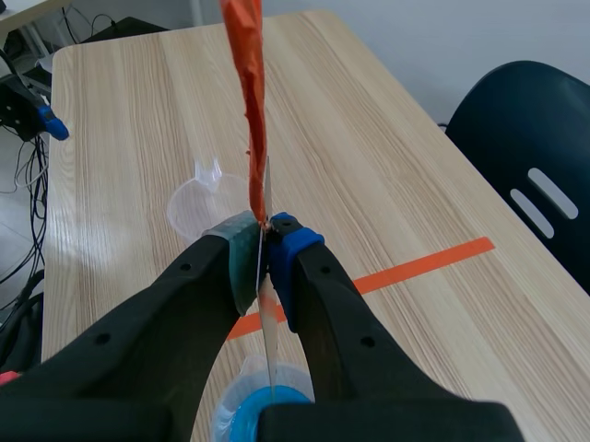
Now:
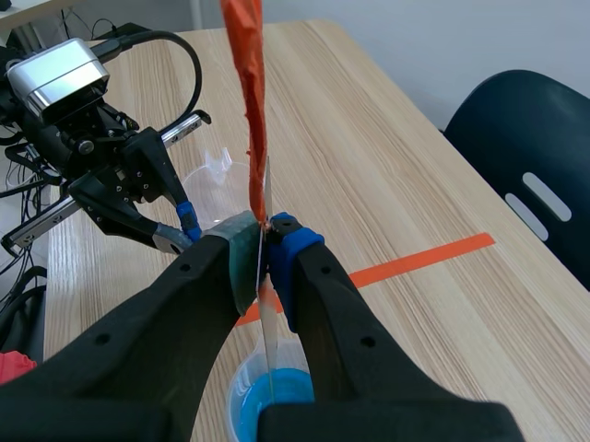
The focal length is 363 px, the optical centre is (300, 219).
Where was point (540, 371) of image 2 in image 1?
[537, 383]
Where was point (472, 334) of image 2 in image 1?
[467, 345]
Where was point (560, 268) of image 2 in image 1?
[562, 273]
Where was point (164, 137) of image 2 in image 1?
moved
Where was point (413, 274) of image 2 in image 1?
[408, 283]
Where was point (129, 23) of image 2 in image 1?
[128, 17]
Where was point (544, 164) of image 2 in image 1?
[550, 159]
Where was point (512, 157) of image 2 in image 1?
[516, 153]
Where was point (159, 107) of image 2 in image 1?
[153, 110]
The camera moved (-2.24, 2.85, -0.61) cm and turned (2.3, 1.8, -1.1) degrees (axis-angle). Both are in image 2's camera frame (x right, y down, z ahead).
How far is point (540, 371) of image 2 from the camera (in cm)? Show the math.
Same point in image 1: (537, 383)
Lens distortion: small
With the camera's turn undone = (537, 383) rotated by (-2.3, -1.8, 1.1) degrees = (522, 402)
Shift in y = 402 − 371 = 31 px
Pixels from centre = 402 − 219 = 183 px
Depth = (focal length × move down − pixels from centre × move ahead) ÷ shift = (363 × 2.85 − 183 × (-0.61)) ÷ 31 = (1034.55 − (-111.63)) ÷ 31 = 1146.18 ÷ 31 = 37.0 cm
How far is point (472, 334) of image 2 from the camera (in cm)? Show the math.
Same point in image 1: (467, 345)
Lens distortion: small
With the camera's turn undone = (467, 345) rotated by (-2.3, -1.8, 1.1) degrees = (453, 363)
Shift in y = 363 − 334 = 29 px
Pixels from centre = 363 − 219 = 144 px
Depth = (focal length × move down − pixels from centre × move ahead) ÷ shift = (363 × 2.85 − 144 × (-0.61)) ÷ 29 = (1034.55 − (-87.84)) ÷ 29 = 1122.39 ÷ 29 = 38.7 cm
